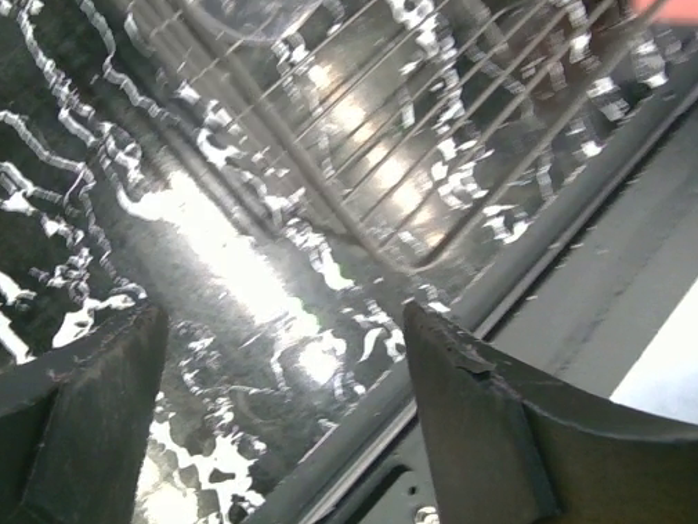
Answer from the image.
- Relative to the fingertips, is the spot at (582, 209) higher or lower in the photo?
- In the photo, the spot at (582, 209) appears higher than the fingertips.
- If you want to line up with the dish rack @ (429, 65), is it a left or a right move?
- Should be right.
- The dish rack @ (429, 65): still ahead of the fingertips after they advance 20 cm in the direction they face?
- yes
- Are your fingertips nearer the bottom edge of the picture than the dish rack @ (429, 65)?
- Yes.
